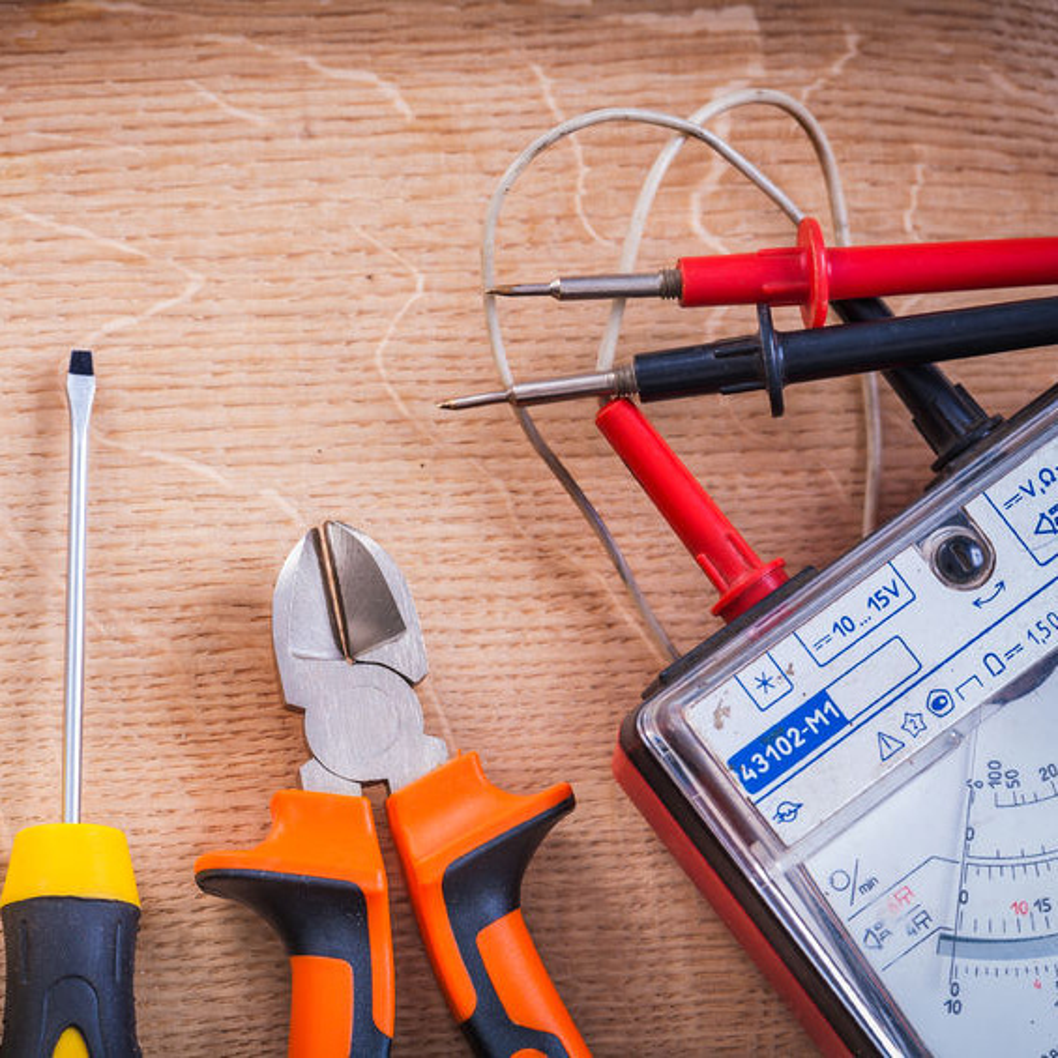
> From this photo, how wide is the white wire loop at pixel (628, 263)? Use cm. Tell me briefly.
7.2 centimeters or so.
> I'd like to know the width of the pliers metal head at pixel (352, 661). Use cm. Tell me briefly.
Approximately 2.3 centimeters.
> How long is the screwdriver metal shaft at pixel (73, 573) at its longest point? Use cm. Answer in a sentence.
My estimate is 7.6 centimeters.
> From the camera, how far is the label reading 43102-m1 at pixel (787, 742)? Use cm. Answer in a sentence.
It's 25.4 centimeters away.
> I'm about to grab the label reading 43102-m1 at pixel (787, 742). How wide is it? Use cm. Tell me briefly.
Close to 0.6 centimeters.
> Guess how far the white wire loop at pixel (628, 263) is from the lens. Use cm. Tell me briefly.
Approximately 29.2 centimeters.
